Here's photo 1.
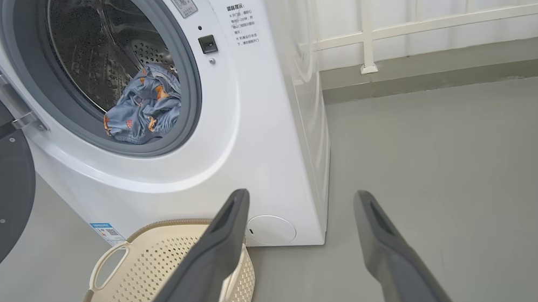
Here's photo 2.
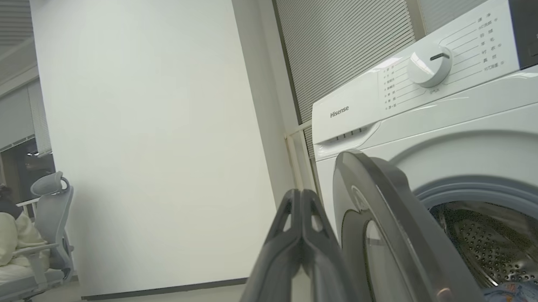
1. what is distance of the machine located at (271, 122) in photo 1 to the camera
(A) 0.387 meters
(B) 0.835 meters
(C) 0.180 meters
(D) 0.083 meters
(A)
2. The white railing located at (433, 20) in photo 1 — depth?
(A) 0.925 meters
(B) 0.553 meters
(A)
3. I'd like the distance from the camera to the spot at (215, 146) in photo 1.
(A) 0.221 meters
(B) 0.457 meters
(B)
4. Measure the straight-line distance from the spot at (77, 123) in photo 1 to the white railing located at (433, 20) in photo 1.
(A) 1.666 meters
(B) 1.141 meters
(B)
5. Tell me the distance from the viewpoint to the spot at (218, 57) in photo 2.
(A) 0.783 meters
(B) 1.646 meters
(B)
